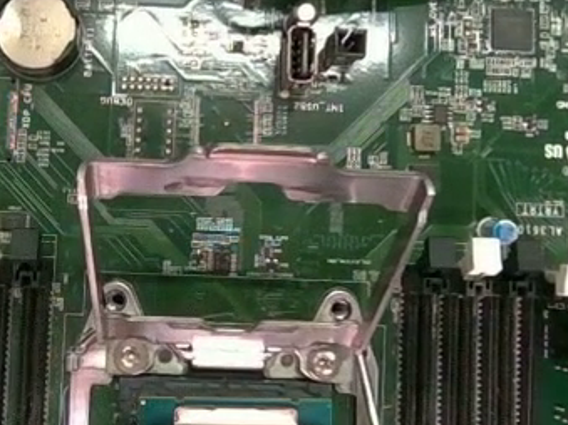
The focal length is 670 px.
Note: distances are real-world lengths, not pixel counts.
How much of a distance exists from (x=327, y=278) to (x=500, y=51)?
0.075 metres

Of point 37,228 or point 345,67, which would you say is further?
point 345,67

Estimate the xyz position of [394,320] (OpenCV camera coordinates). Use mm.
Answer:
(27, 27, 171)

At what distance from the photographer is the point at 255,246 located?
168 millimetres

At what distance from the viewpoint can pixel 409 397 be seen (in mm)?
169

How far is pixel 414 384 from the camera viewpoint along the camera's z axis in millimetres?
170

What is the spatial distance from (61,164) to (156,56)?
3.7 cm

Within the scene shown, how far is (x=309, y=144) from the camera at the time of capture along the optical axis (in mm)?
174

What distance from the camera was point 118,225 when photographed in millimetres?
162

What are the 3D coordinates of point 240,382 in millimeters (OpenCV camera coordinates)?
(-11, 41, 162)

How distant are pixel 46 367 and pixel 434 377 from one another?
9.5 cm

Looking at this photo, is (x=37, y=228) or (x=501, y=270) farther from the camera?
(x=501, y=270)

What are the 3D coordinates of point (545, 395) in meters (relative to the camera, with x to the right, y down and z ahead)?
(0.062, 0.044, 0.168)

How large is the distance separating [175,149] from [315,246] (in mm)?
43

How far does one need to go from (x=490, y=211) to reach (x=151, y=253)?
8.7 centimetres

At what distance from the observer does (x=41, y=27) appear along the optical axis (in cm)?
15.6

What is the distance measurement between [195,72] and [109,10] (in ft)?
0.089

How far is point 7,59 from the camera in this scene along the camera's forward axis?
156 mm

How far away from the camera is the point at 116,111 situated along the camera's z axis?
0.164 metres

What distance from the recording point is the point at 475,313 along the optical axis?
171mm
